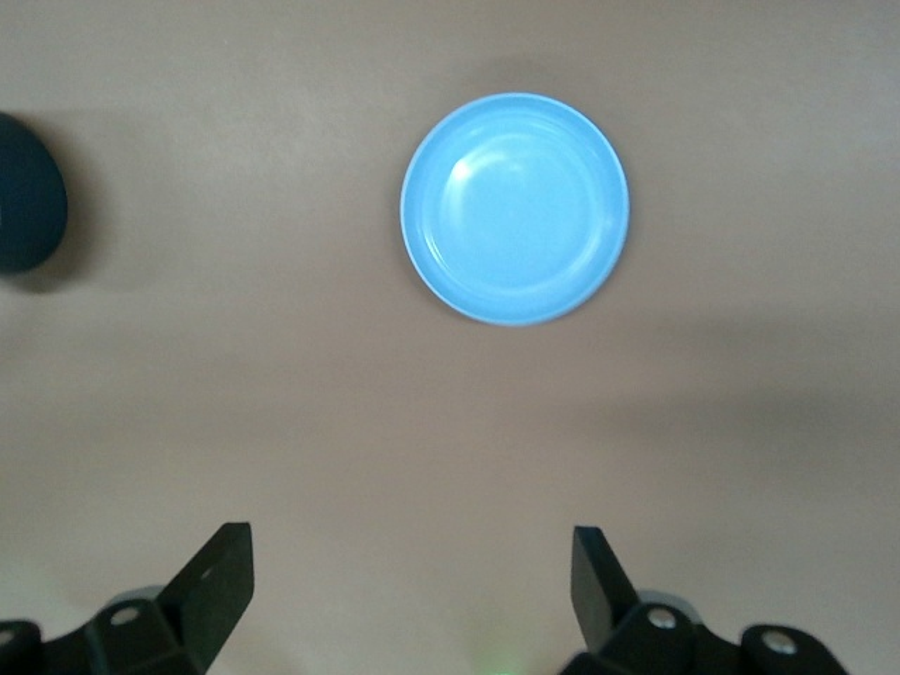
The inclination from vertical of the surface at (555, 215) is 88°.
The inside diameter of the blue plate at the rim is 18.4 centimeters.
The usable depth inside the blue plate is 1.5 centimeters.
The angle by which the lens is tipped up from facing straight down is 15°.
